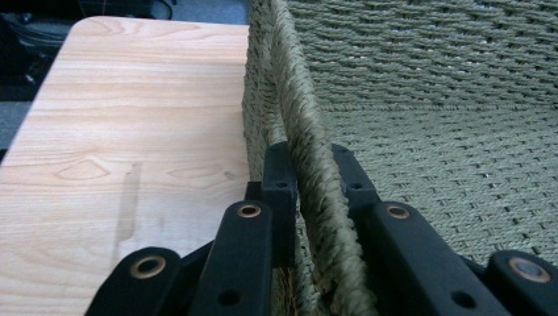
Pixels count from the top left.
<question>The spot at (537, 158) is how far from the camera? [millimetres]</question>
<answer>~251 mm</answer>
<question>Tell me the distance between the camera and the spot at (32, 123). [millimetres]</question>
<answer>~205 mm</answer>
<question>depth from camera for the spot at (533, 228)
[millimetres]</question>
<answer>~204 mm</answer>
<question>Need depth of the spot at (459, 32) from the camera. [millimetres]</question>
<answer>~237 mm</answer>
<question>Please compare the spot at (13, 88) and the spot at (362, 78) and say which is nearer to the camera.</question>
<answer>The spot at (362, 78)</answer>
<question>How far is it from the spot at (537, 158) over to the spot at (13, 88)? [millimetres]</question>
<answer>~1338 mm</answer>
